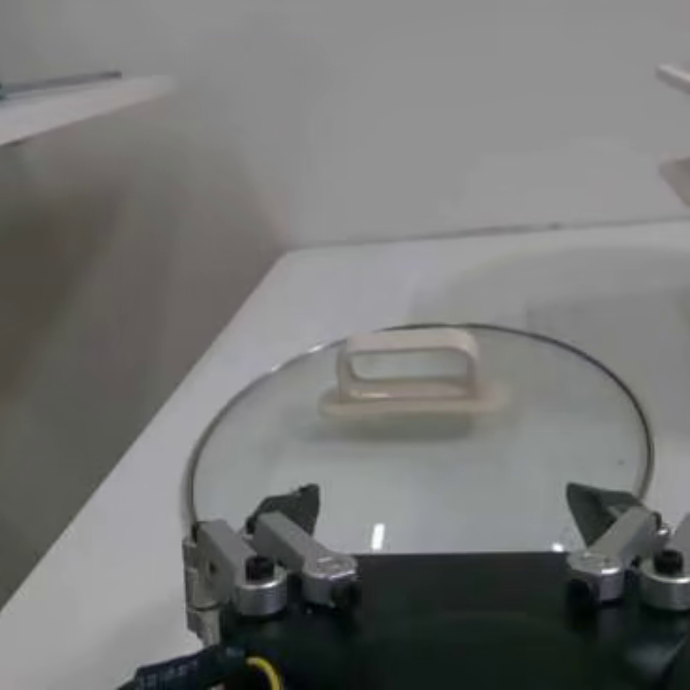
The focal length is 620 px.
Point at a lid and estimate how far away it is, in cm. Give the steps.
Pixel: (441, 424)
Edges: (201, 438), (649, 438)
Span in pixels = 649 - 201 = 448 px
Physical span ~ 28.8 cm
Distance from the camera = focal length * physical span / span in pixels = 620 * 28.8 / 448 = 39.9 cm
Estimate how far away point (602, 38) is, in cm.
61.2
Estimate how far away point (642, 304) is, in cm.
52.1
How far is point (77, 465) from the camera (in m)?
0.942
